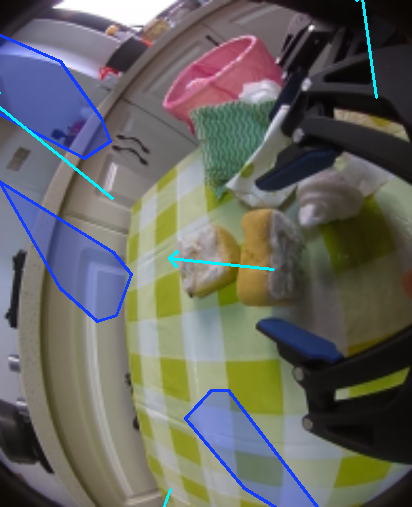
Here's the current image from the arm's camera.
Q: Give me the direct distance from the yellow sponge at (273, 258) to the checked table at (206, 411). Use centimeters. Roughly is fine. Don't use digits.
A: Nineteen centimetres.
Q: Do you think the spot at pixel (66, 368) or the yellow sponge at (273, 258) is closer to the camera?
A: The yellow sponge at (273, 258).
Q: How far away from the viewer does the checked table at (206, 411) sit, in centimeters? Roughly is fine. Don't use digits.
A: Seventeen centimetres.
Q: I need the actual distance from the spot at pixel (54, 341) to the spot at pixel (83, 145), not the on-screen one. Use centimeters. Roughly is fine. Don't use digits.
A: Forty-three centimetres.
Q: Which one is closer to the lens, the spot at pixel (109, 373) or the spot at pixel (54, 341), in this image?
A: The spot at pixel (54, 341).
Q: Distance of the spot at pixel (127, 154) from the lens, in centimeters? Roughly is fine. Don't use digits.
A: Fifty centimetres.
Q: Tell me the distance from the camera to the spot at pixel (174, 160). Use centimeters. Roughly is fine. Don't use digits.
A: Sixty-seven centimetres.
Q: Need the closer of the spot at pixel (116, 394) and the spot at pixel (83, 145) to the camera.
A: The spot at pixel (116, 394).
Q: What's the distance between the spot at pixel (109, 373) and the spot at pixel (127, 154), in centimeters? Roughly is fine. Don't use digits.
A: Fifty-eight centimetres.
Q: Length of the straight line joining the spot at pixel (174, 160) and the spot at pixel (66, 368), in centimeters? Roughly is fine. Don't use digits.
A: Seventy-two centimetres.
